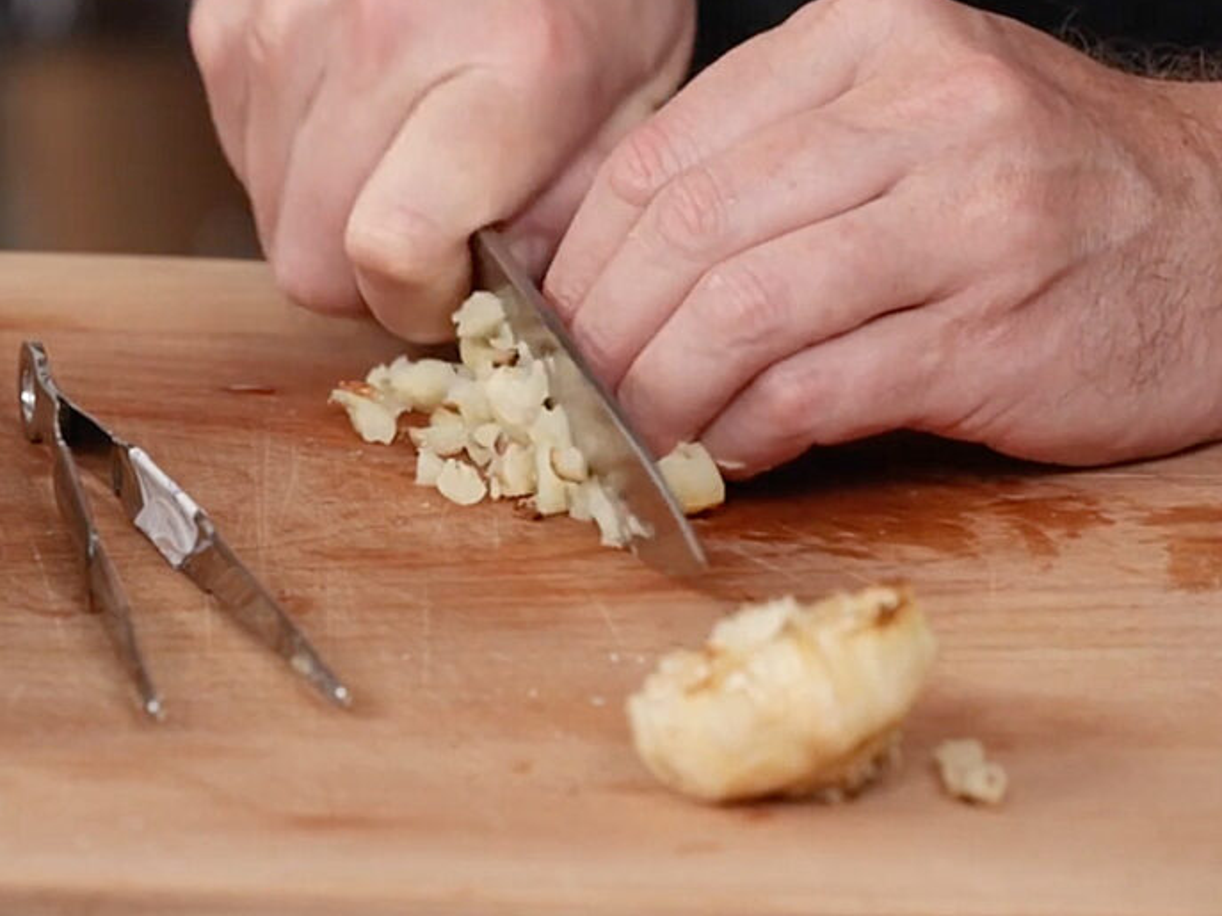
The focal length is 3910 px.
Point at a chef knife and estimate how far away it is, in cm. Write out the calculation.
Pixel: (589, 413)
Edges: (481, 232), (692, 573)
Size in pixels = √((692 − 481)² + (573 − 232)²) = 401 px
Real size ≈ 5.5 cm
Distance from the camera = focal length × real size ÷ size in pixels = 3910 × 5.5 ÷ 401 = 53.6 cm
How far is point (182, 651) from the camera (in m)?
0.507
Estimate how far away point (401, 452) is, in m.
0.566
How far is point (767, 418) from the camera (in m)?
0.535
